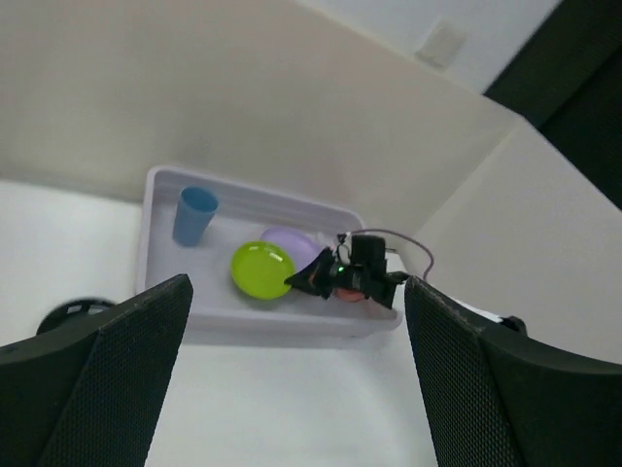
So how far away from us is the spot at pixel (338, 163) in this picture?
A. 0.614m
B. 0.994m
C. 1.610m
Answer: B
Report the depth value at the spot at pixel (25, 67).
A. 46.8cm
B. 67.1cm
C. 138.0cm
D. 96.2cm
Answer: B
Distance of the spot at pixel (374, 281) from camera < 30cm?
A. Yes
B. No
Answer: B
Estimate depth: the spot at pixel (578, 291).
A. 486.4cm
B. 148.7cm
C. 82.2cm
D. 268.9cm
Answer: C
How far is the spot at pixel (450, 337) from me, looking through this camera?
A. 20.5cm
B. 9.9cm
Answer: B
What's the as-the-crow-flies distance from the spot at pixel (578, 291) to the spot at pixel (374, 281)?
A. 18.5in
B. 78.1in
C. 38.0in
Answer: A
